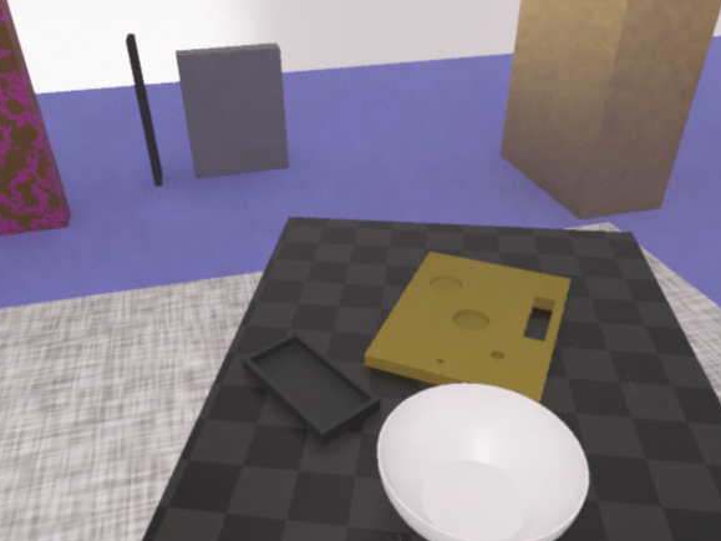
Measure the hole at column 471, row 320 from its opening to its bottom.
about 0.6 cm
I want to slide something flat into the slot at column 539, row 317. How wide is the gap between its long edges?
about 1.9 cm
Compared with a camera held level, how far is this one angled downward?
about 32 degrees
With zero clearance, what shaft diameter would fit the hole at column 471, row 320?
about 3.3 cm
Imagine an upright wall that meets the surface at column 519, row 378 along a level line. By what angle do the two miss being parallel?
about 90 degrees
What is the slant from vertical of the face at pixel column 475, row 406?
about 24 degrees
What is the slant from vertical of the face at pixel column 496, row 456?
about 52 degrees
